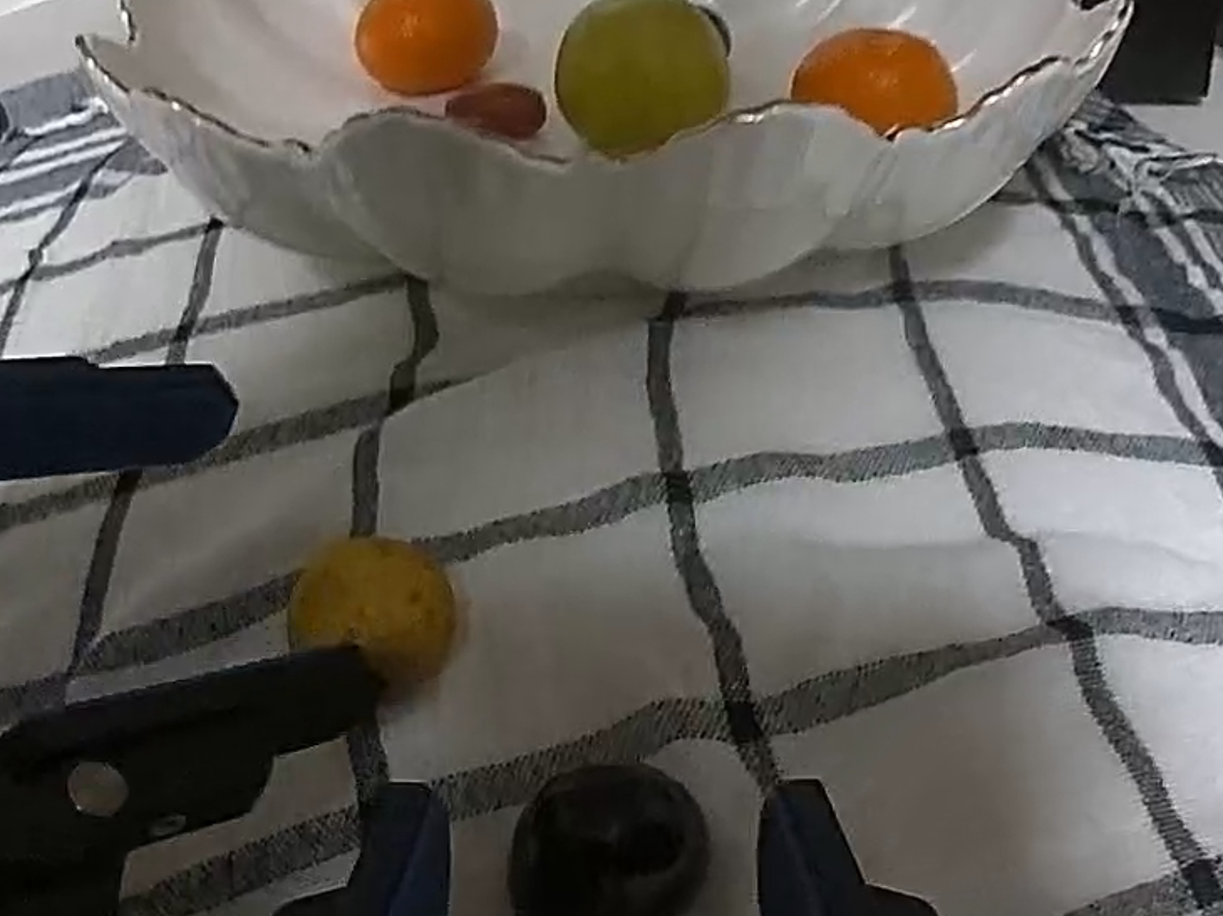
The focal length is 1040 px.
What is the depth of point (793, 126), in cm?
15.8
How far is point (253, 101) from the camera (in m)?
0.282
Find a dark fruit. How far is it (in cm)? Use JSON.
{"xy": [610, 846], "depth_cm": 12.6}
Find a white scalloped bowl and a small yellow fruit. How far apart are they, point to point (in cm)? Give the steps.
White scalloped bowl: pixel (230, 76), depth: about 28.0 cm
Small yellow fruit: pixel (379, 596), depth: about 15.7 cm
Difference in the image plane: about 16.9 cm
Depth difference = 28.0 - 15.7 = 12.3 cm
Straight-line distance = sqrt(difference in the image plane^2 + depth difference^2) = sqrt(16.9^2 + 12.3^2) = 20.9 cm
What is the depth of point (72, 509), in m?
0.200
